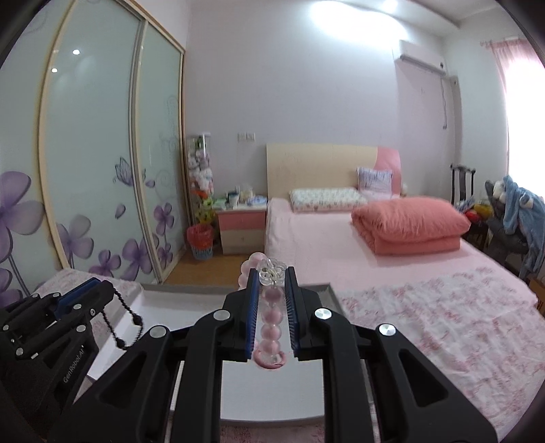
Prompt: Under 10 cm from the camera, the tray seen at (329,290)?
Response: nope

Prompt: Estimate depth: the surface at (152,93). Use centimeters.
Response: 129.2 cm

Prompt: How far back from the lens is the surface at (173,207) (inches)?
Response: 72.7 in

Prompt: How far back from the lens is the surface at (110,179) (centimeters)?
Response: 99.2 cm

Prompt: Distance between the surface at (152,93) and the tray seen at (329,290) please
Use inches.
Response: 73.4 in

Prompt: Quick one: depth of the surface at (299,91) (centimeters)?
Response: 184.8 cm

